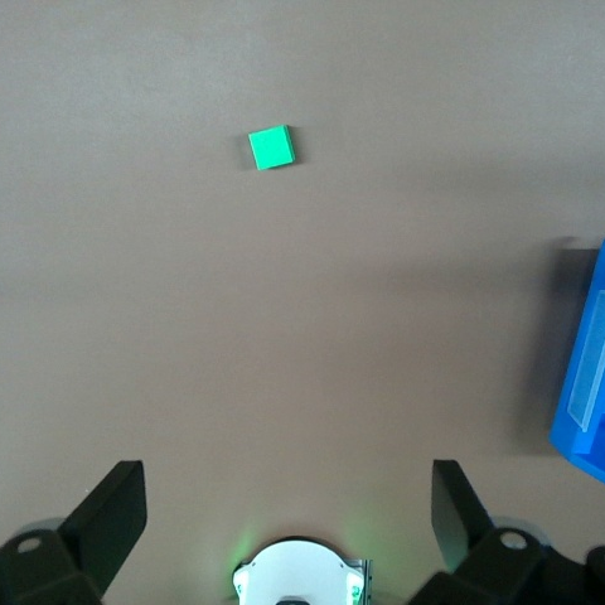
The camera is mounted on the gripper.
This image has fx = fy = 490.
### To grab the green cube, do I steer left or right? Reply in plain English.
Confirmed: left.

### The green cube: how far above or below the gripper axis, as the wrist camera sees it? Reply in plain English.
Estimate: 18.6 centimeters up.

### Is the green cube beyond where the jaws end up after a 70 centimeters advance along their pointing direction? Write 1 for yes and 0 for no.
0

